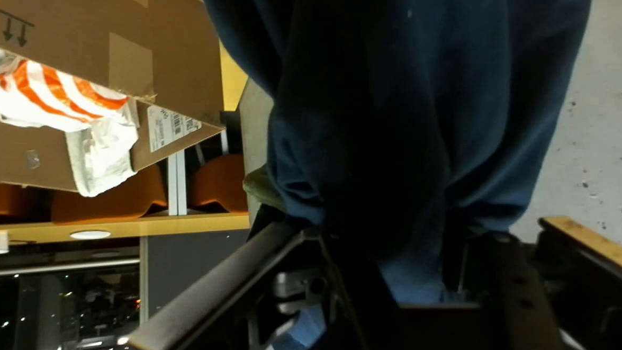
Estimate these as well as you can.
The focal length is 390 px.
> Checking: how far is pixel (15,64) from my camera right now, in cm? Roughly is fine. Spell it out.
Sixty-two centimetres
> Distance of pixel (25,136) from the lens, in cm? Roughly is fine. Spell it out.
Eighty-two centimetres
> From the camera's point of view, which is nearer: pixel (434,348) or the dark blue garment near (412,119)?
Pixel (434,348)
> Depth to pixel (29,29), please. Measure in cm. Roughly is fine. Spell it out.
Forty-five centimetres
